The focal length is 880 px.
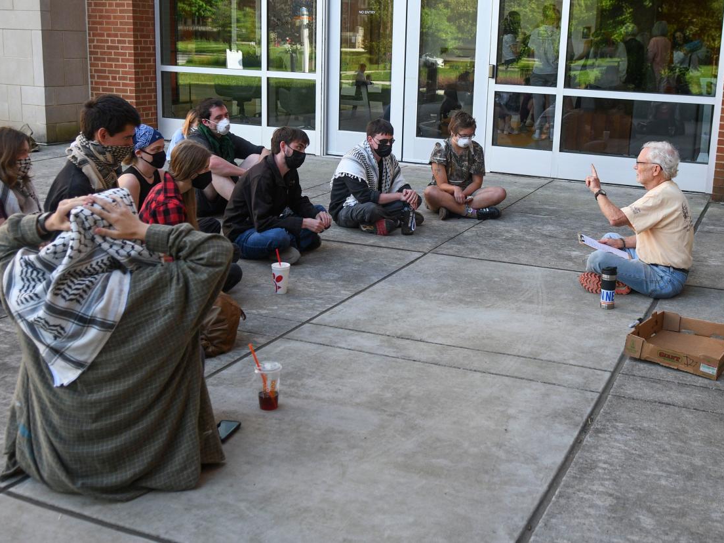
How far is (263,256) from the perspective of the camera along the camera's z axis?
718 cm

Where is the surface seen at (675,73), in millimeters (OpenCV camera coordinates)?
(3568, -2254, 10070)

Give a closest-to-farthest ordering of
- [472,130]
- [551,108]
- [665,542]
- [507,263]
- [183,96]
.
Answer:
[665,542]
[507,263]
[472,130]
[551,108]
[183,96]

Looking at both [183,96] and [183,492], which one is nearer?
[183,492]

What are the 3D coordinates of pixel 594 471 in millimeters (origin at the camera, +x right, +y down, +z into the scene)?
(1023, 882, 3884)

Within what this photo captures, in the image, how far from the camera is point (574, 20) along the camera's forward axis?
10.4 meters

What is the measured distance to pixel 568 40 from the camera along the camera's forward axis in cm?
1047

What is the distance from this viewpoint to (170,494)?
3.60 meters

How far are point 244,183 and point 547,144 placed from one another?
5.10 meters

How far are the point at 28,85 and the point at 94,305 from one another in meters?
10.7

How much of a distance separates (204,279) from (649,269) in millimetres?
3996

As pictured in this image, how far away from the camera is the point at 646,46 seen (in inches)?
398

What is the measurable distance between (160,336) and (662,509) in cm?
213

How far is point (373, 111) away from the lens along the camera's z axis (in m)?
12.0

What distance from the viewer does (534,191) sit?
10284 mm

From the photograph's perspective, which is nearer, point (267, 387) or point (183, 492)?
point (183, 492)

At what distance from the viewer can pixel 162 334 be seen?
3.42 meters

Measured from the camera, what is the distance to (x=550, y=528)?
3422mm

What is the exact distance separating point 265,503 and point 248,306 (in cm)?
267

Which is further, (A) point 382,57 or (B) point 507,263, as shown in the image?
(A) point 382,57

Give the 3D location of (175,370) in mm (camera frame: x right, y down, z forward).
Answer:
(-754, 402, 3545)

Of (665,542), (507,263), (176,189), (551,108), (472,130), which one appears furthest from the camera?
(551,108)

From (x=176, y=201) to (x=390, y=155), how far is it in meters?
3.33
